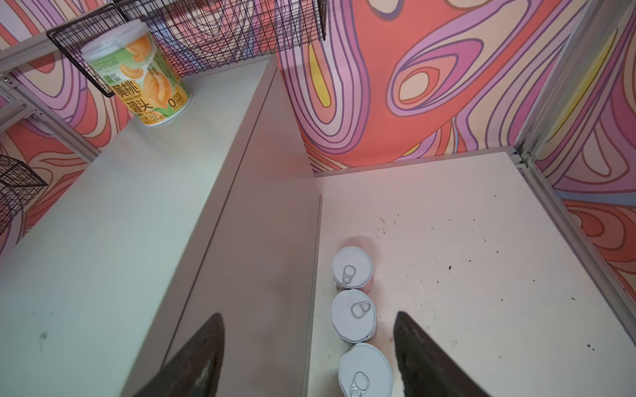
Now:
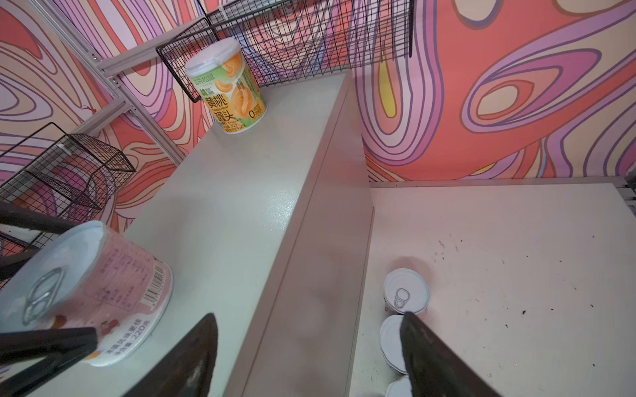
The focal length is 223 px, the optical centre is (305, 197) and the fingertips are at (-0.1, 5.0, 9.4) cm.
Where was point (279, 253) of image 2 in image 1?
[194, 235]
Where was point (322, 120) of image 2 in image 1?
[246, 102]
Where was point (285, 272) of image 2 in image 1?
[205, 255]
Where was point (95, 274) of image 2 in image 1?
out of view
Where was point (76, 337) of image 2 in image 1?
out of view
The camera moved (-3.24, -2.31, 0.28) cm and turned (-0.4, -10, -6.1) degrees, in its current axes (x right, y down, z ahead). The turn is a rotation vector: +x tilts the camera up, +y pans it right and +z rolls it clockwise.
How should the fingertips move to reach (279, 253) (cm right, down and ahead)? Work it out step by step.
Match in image 1: (194, 235)
Lens distortion: small
Corrected for the turn = (194, 235) rotated by (0.4, 10, 6.1) degrees = (236, 222)
Parallax in x = 236 - 279 = -43 px
Pixels from centre = 236 - 305 = -69 px
Depth = (focal length * move right - pixels from centre * move ahead) / parallax = (223 * (-3.24) - (-69) * 0.28) / (-43) = (-722.52 - (-19.32)) / (-43) = -703.2 / (-43) = 16.4 cm
Right of the camera: about -1.9 cm
Down from the camera: about 3.9 cm
From the fingertips = (right, down, depth) - fingertips = (-1.9, 3.9, 16.4) - (-0.1, 5.0, 9.4) = (-1.8, -1.1, 7.0) cm
Is that point where the fingertips would close? no
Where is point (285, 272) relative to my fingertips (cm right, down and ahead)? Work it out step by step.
Match in image 1: (205, 255)
Lens distortion: small
Corrected for the turn = (205, 255) rotated by (0.4, 10, 6.1) degrees = (244, 242)
Parallax in x = 244 - 285 = -41 px
Pixels from centre = 244 - 305 = -61 px
Depth = (focal length * move right - pixels from centre * move ahead) / parallax = (223 * (-3.24) - (-61) * 0.28) / (-41) = (-722.52 - (-17.08)) / (-41) = -705.44 / (-41) = 17.2 cm
Right of the camera: about -1.5 cm
Down from the camera: about 5.4 cm
From the fingertips = (right, down, depth) - fingertips = (-1.5, 5.4, 17.2) - (-0.1, 5.0, 9.4) = (-1.4, 0.4, 7.8) cm
Is that point where the fingertips would close? no
